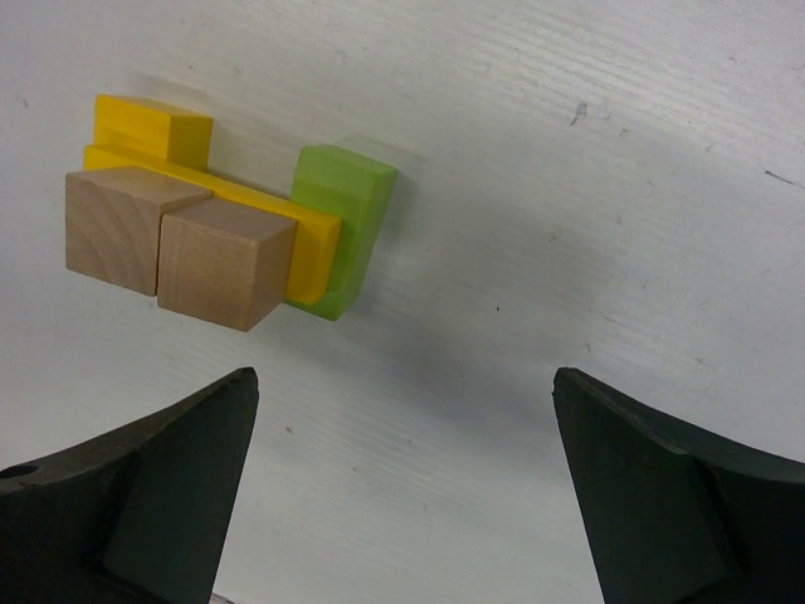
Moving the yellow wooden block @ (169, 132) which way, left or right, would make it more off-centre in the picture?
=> Left.
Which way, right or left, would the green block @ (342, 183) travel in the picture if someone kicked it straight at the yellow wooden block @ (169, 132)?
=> Left.
